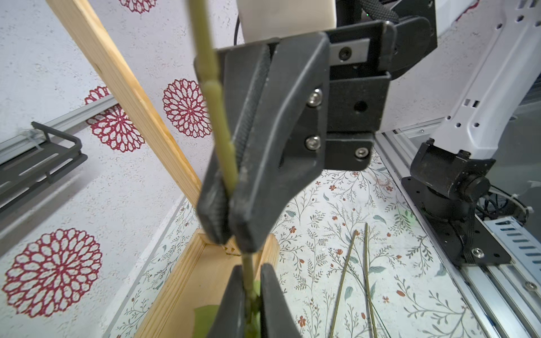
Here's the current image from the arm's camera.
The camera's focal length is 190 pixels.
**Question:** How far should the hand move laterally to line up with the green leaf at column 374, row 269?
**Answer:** 21.9 cm right.

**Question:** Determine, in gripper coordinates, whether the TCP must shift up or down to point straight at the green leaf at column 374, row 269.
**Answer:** Down.

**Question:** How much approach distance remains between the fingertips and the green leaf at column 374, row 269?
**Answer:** Around 17.1 cm.

